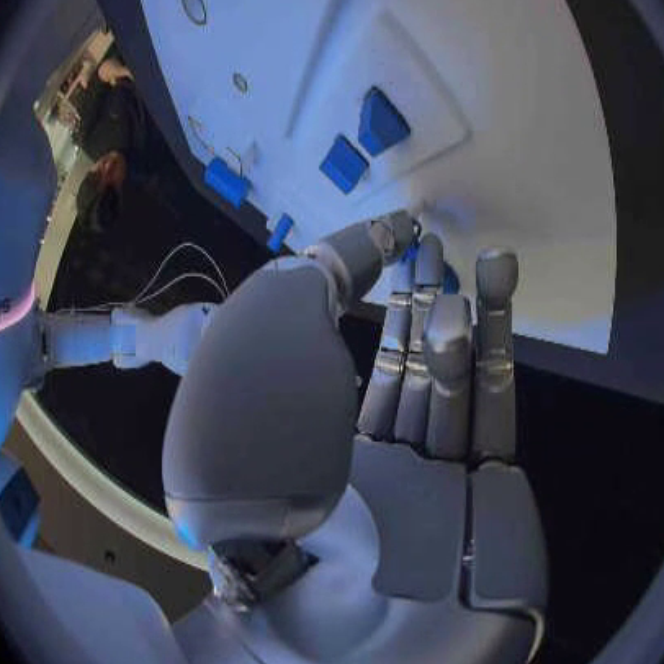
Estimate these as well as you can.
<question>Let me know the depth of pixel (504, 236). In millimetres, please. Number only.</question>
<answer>95</answer>
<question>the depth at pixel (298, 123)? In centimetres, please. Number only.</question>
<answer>11.8</answer>
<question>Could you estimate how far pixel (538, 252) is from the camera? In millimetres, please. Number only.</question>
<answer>84</answer>
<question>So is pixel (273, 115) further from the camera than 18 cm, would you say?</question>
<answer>nope</answer>
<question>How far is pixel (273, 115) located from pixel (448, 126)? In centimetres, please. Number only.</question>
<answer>11.1</answer>
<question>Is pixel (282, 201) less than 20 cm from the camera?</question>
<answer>nope</answer>
